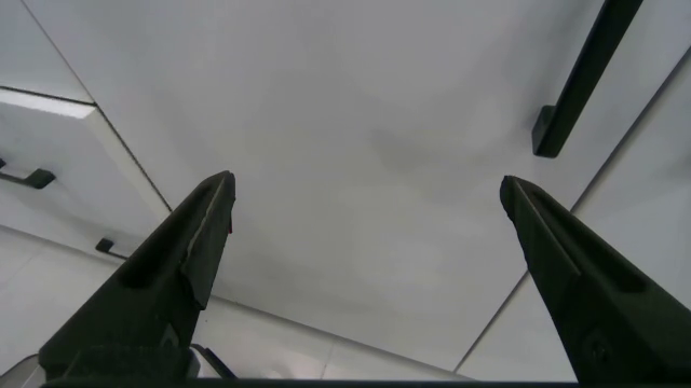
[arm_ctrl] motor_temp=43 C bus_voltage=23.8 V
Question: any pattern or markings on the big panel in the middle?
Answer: mostly plain white, with faint soft shadows

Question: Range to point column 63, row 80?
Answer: Approx. 32.3 centimeters.

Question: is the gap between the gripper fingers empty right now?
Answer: yes, nothing held

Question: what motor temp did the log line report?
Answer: 43 C

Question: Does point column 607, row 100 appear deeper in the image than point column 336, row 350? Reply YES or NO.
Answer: NO.

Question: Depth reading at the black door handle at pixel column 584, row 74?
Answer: Approx. 15.8 centimeters.

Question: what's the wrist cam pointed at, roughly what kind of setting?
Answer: white cabinet fronts above a pale floor

